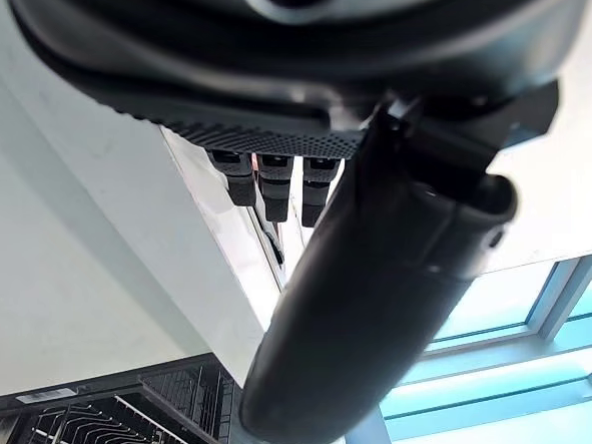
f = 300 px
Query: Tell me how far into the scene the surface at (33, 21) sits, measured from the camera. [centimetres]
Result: ~4.6 centimetres
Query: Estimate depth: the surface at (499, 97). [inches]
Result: ~1.9 inches
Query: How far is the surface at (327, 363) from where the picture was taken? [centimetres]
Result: ~6.2 centimetres
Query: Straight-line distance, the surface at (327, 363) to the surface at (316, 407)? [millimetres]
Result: ~15 millimetres
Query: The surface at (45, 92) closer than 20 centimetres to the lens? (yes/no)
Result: yes
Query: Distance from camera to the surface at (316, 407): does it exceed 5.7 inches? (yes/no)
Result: no
